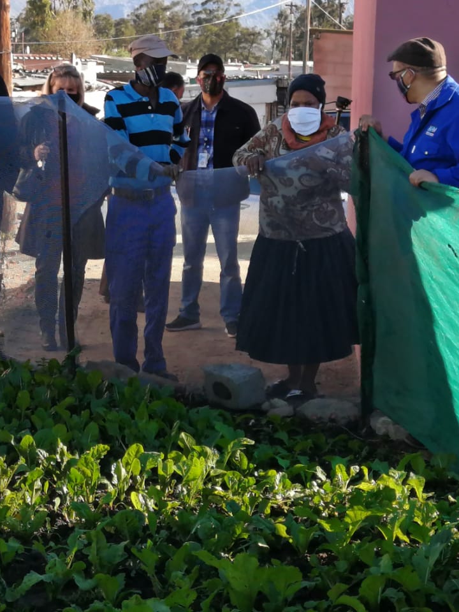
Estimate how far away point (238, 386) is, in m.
5.58
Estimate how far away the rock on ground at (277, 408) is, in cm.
549.6
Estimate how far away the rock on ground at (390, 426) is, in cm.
515.2
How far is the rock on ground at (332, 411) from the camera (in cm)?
533.6
